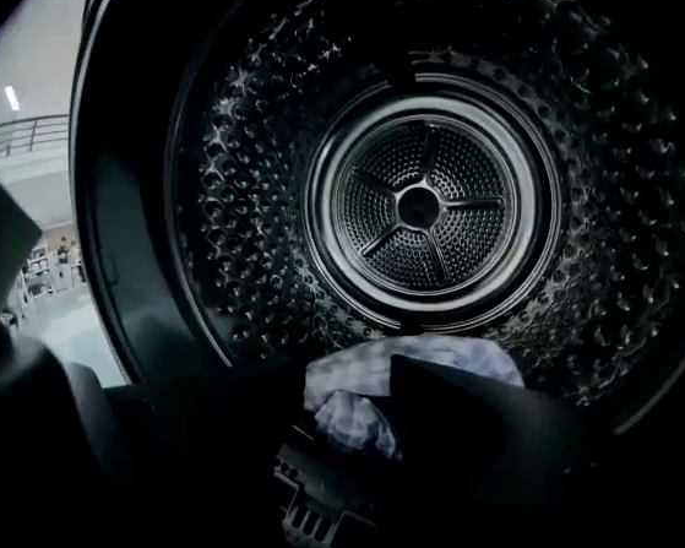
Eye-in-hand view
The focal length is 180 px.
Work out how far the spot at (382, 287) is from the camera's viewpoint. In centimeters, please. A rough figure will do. About 47 cm.
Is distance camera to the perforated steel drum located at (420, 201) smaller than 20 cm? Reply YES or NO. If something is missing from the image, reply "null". NO.
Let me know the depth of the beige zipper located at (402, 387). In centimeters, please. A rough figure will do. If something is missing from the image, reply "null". null
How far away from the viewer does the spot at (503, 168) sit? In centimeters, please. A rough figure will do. About 30 cm.
